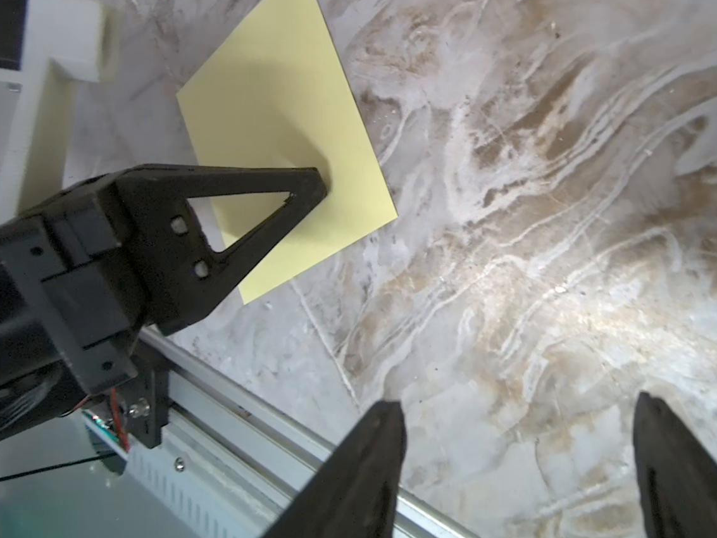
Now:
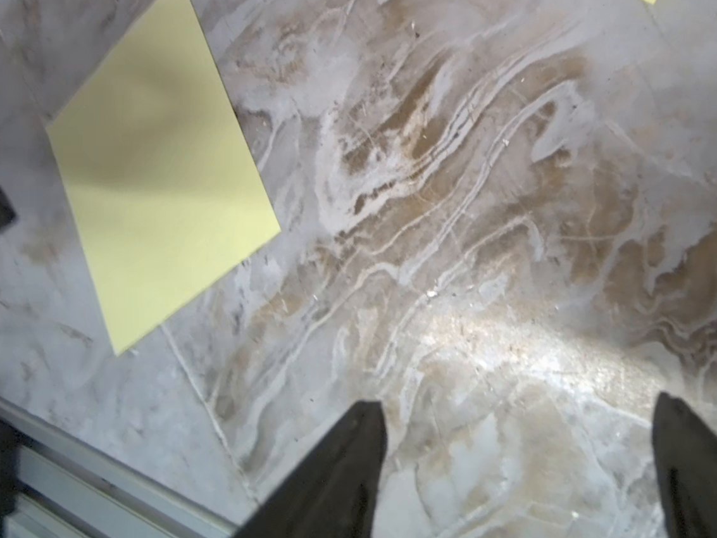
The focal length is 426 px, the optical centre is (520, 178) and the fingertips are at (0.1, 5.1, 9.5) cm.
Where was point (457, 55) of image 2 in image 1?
[601, 59]
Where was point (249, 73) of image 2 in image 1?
[378, 60]
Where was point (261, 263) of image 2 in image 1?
[388, 242]
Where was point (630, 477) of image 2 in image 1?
out of view
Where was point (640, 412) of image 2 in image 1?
out of view
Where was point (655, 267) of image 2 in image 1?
out of view
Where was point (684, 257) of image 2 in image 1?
out of view
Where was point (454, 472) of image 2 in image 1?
[574, 451]
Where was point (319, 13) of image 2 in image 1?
[452, 5]
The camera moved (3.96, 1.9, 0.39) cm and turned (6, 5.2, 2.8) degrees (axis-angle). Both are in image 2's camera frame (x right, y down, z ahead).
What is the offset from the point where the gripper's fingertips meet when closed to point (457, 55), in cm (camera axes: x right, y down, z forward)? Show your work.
Match in image 1: (601, 59)
Lens distortion: small
Corrected for the turn = (601, 59) rotated by (-6, -5.2, -2.8) degrees = (555, 104)
Shift in x = 555 - 457 = 98 px
Pixels from centre = 555 - 520 = 35 px
Depth = (focal length * move right - pixels from centre * move ahead) / shift = (426 * 3.96 - 35 * 0.39) / 98 = (1686.96 - 13.65) / 98 = 1673.31 / 98 = 17.1 cm
Right of the camera: about -2.5 cm
Down from the camera: about -4.6 cm
Offset = (right, down, depth) - fingertips = (-2.5, -4.6, 17.1) - (0.1, 5.1, 9.5) = (-2.6, -9.7, 7.6) cm
Would closing now pinch that exact spot? no
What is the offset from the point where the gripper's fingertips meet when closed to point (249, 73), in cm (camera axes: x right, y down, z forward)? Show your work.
Match in image 1: (378, 60)
Lens distortion: small
Corrected for the turn = (378, 60) rotated by (-6, -5.2, -2.8) degrees = (333, 112)
Shift in x = 333 - 249 = 84 px
Pixels from centre = 333 - 520 = -187 px
Depth = (focal length * move right - pixels from centre * move ahead) / shift = (426 * 3.96 - (-187) * 0.39) / 84 = (1686.96 - (-72.93)) / 84 = 1759.89 / 84 = 21.0 cm
Right of the camera: about -13.4 cm
Down from the camera: about -4.8 cm
Offset = (right, down, depth) - fingertips = (-13.4, -4.8, 21.0) - (0.1, 5.1, 9.5) = (-13.5, -9.9, 11.5) cm
Would closing now pinch that exact spot? no
